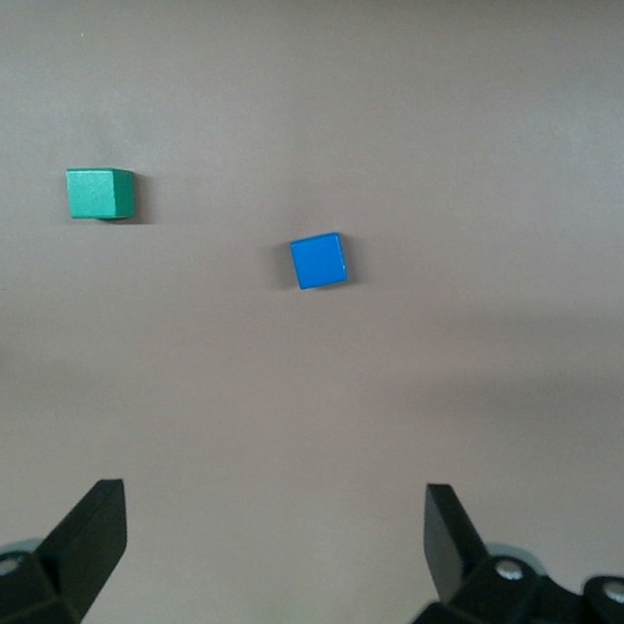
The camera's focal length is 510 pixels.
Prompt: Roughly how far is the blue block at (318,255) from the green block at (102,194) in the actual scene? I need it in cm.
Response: 22.4 centimeters

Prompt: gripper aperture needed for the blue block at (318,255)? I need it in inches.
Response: 2.0 inches

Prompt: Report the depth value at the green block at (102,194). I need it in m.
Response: 0.507 meters

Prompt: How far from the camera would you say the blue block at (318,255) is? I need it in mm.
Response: 516 millimeters

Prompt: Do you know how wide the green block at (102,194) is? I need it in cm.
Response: 6.3 centimeters

